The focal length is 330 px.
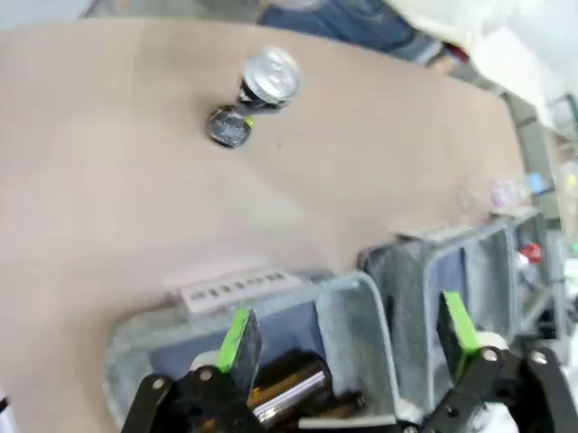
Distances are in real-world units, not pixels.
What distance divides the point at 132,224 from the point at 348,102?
361mm

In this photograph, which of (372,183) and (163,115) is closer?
(163,115)

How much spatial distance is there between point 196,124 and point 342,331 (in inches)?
12.42

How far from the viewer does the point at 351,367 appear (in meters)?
0.398

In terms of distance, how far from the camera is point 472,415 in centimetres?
6.4

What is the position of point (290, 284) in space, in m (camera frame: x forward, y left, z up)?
(0.321, -0.001, -0.063)

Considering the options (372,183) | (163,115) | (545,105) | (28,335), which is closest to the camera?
(28,335)

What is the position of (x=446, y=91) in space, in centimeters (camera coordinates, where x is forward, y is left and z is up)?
(63.7, -35.3, 29.2)

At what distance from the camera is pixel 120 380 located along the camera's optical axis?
25.4 centimetres

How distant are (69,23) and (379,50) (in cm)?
54.6

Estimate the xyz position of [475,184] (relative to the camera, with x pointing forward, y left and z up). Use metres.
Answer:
(0.631, -0.405, 0.081)

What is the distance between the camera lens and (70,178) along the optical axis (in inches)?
11.56

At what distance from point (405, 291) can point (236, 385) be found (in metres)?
0.322

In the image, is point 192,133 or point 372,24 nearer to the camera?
point 192,133

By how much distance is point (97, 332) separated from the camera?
28.6 centimetres

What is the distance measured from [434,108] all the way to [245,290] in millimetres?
539

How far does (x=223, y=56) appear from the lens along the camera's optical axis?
39.8 cm

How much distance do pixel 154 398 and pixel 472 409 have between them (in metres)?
0.090

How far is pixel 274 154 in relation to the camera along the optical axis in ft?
1.353

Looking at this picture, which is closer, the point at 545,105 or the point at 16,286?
the point at 16,286

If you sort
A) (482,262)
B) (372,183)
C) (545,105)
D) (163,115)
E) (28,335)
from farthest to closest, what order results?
(545,105) > (482,262) > (372,183) > (163,115) > (28,335)

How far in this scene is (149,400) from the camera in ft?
0.269

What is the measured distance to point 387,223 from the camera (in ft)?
1.600
